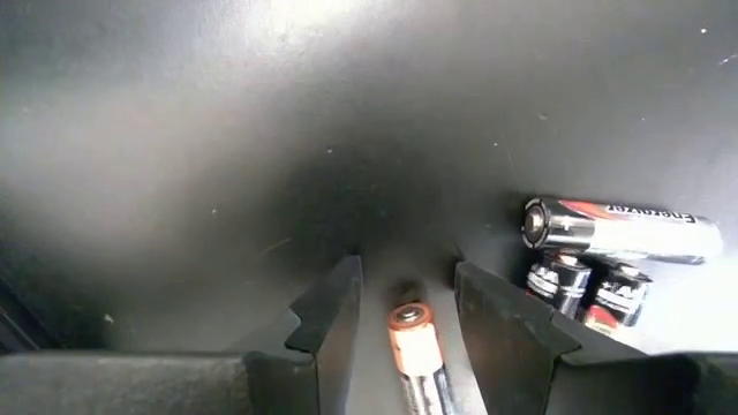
Left/right direction to push the silvery-black battery at <618, 231> to the black-and-copper battery at <413, 339>: left.
In image terms, the vertical direction the black-and-copper battery at <413, 339> must move to reach the silvery-black battery at <618, 231> is up.
